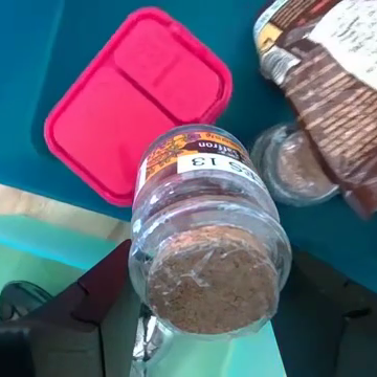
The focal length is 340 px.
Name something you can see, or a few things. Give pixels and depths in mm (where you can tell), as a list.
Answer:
- glass spice jar (207, 224)
- pink lid (139, 100): 119 mm
- brown packet (375, 95): 126 mm

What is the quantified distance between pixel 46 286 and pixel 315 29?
19.2cm

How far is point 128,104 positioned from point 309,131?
74 mm

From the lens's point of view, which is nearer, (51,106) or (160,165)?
(160,165)

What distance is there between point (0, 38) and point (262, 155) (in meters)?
0.139

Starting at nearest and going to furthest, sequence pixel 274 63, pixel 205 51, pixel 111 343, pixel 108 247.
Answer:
pixel 111 343, pixel 205 51, pixel 274 63, pixel 108 247

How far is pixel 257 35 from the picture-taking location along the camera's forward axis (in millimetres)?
173

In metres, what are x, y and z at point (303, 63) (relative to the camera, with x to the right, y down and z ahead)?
(0.047, -0.052, 0.143)

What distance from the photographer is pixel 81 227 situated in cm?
20.8

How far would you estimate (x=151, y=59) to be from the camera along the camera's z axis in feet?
0.386

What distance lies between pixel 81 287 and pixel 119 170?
2.30 inches

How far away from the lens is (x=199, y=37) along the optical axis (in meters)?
0.200

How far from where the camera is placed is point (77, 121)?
121 millimetres

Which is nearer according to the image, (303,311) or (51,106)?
(303,311)

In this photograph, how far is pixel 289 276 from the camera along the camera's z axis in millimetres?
82

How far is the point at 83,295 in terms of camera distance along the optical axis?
6.6 centimetres

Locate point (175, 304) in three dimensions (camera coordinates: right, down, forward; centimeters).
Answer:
(-0.3, 2.6, 7.7)

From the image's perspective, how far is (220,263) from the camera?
0.074m
